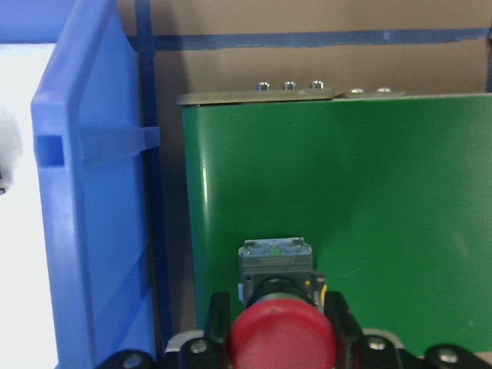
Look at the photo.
Where, right or left, would the blue bin near x=91, y=140 be in a top-bottom flipped copy of the picture?
left
Which vertical rule-of-thirds line is the blue bin near x=91, y=140 nearer to: right or left?
left
